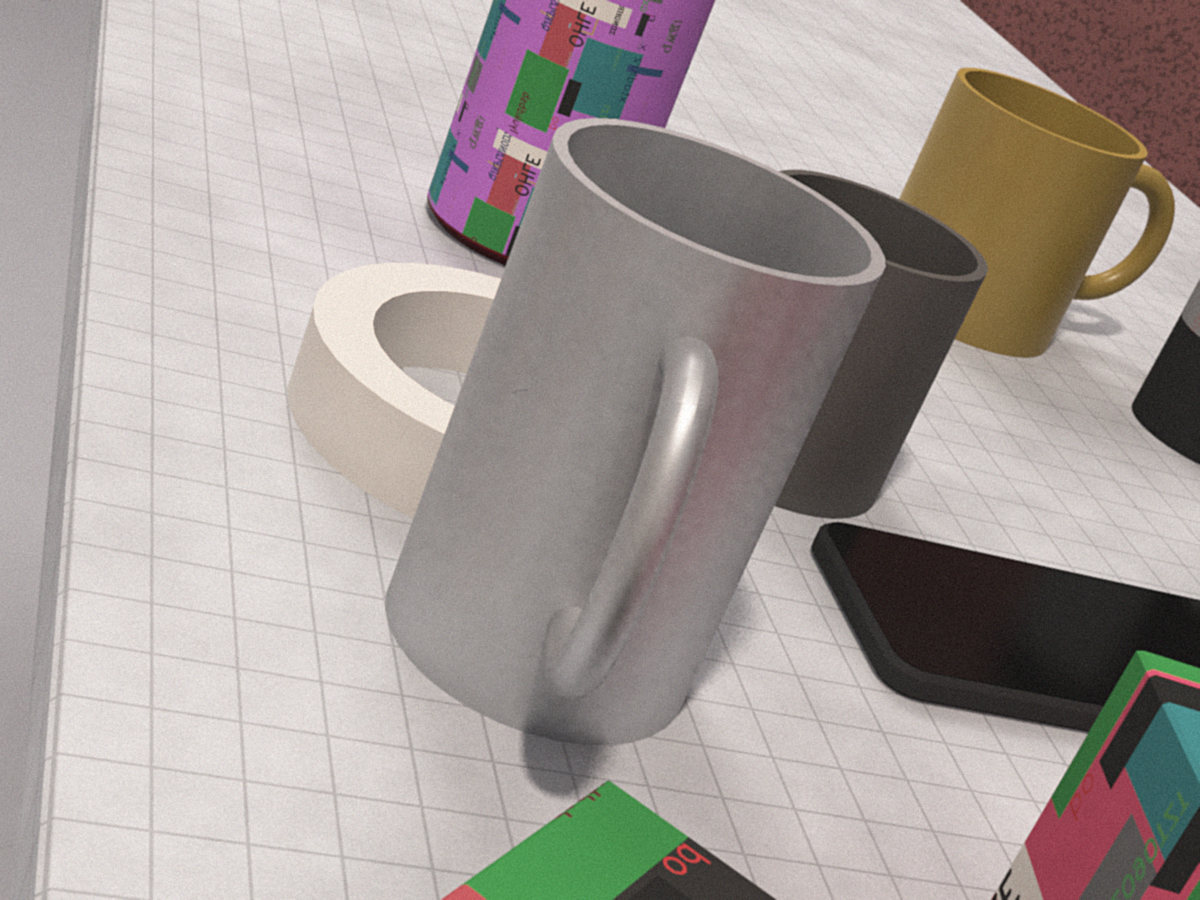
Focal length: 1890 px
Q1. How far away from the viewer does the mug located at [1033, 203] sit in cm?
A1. 68cm

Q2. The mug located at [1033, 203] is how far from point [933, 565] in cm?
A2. 22cm

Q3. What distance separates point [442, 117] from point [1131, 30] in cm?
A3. 269cm

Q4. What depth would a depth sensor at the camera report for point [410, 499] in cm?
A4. 45cm

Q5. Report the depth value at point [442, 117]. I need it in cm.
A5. 72cm

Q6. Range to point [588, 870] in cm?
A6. 31cm

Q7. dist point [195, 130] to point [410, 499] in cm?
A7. 22cm

